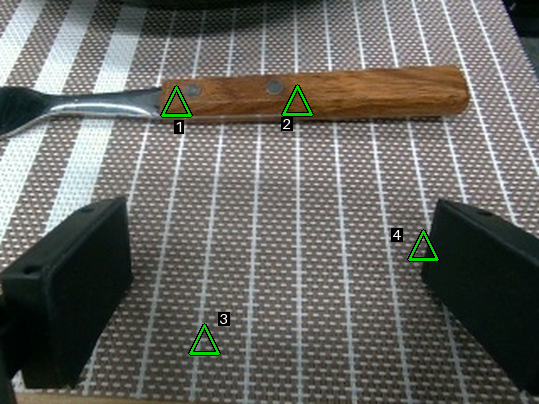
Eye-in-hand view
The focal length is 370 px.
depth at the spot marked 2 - 0.12 meters.
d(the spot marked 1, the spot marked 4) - 0.09 meters.
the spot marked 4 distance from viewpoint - 0.11 meters.
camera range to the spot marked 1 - 0.11 meters.
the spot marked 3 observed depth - 0.09 meters.
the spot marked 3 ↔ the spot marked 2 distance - 0.08 meters.
